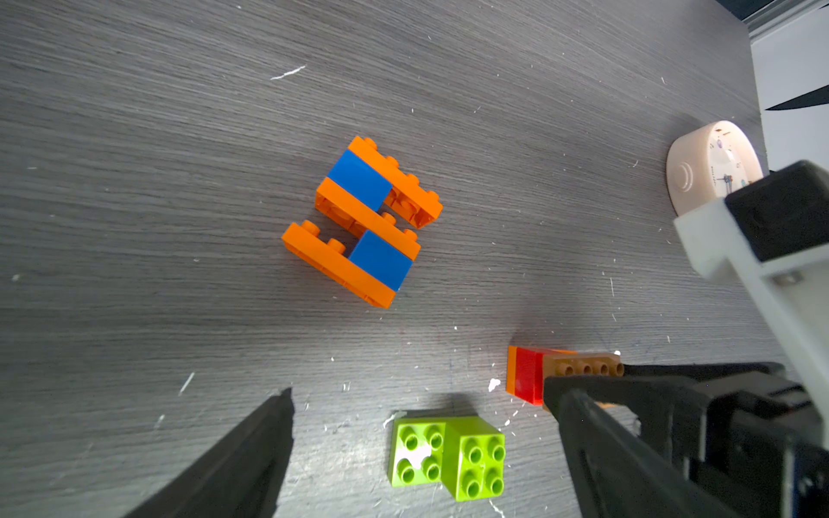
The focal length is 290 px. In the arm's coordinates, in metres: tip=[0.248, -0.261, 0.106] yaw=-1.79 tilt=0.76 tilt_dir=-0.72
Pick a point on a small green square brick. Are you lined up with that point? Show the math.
Small green square brick: at (416, 459)
Going straight down, the gripper lands at: (357, 365)
Error right in the picture ~ 0.035 m
Error up in the picture ~ -0.052 m
Picture right, in the arm's axes = (cos(yaw), sin(yaw)) = (cos(-1.79), sin(-1.79)) = (-0.217, -0.976)
Picture up, in the arm's axes = (-sin(yaw), cos(yaw)) = (0.976, -0.217)
Move = error right * picture right + error up * picture up = 0.035 * (-0.217, -0.976) + (-0.052) * (0.976, -0.217) = (-0.058, -0.023) m
Goal = tip + move = (0.248, -0.261) + (-0.058, -0.023) = (0.190, -0.284) m
Distance to move = sqrt((-0.058)**2 + (-0.023)**2) = 0.062 m
Lined up (within 0.02 m)? 0.062 >= 0.02, so no
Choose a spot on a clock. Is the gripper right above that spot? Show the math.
Clock: at (712, 166)
Going straight down, the gripper lands at: (357, 365)
Error right in the picture ~ 0.368 m
Error up in the picture ~ 0.170 m
Picture right, in the arm's axes = (cos(yaw), sin(yaw)) = (cos(-1.79), sin(-1.79)) = (-0.217, -0.976)
Picture up, in the arm's axes = (-sin(yaw), cos(yaw)) = (0.976, -0.217)
Move = error right * picture right + error up * picture up = 0.368 * (-0.217, -0.976) + 0.170 * (0.976, -0.217) = (0.086, -0.396) m
Goal = tip + move = (0.248, -0.261) + (0.086, -0.396) = (0.334, -0.657) m
Distance to move = sqrt(0.086**2 + (-0.396)**2) = 0.405 m
Lined up (within 0.02 m)? 0.405 >= 0.02, so no
